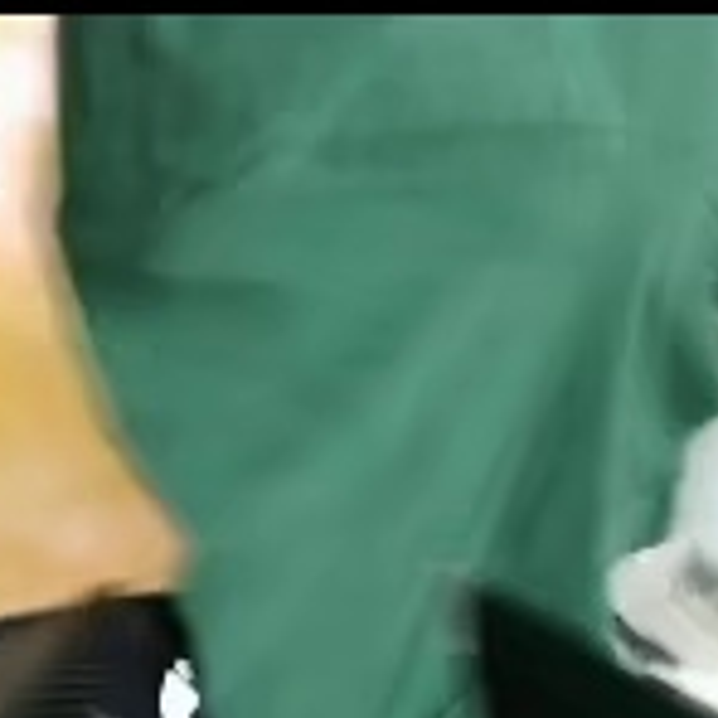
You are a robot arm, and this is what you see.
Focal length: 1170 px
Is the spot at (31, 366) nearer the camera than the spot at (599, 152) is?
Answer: Yes
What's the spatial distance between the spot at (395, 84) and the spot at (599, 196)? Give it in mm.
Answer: 92
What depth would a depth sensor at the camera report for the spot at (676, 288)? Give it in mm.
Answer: 369
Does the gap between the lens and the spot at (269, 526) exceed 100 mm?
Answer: Yes
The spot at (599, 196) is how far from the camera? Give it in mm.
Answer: 314
